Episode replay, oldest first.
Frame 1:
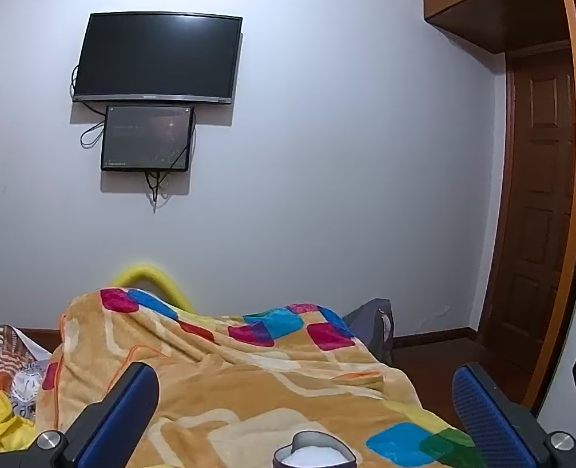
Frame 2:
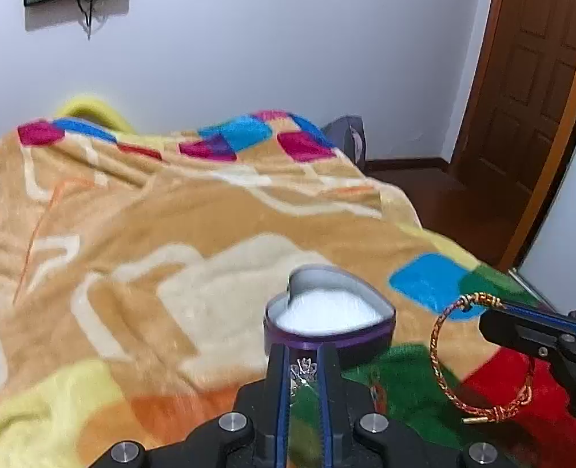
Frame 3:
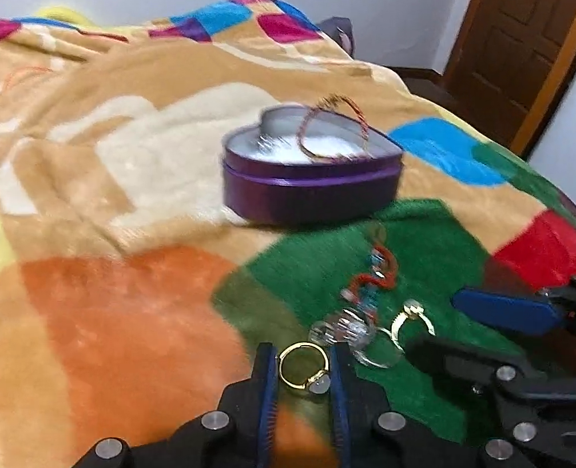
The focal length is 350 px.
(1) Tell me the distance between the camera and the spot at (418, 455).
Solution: 0.06 m
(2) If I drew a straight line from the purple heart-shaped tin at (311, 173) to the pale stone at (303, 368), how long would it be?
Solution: 0.09 m
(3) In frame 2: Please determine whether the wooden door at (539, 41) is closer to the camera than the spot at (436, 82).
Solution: yes
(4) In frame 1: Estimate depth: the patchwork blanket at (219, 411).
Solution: 0.47 m
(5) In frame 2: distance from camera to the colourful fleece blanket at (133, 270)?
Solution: 0.32 m
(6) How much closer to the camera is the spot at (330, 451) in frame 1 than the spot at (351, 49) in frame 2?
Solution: 1.09 m
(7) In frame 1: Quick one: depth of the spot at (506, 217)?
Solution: 1.92 m
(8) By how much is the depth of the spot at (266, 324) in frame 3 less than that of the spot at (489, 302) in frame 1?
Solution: 1.89 m
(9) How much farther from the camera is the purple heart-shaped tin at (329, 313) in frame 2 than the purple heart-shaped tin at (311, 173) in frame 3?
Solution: 0.12 m
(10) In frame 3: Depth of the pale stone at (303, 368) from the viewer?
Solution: 0.12 m
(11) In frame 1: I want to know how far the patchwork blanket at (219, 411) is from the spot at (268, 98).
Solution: 1.40 m
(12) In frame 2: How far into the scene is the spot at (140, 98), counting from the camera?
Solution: 1.23 m
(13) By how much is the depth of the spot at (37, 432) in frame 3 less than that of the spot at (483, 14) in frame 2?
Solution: 1.47 m
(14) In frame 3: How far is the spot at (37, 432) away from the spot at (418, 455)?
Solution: 0.10 m
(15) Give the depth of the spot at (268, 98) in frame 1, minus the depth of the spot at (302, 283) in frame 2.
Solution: 1.25 m
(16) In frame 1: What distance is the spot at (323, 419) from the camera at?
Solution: 0.48 m
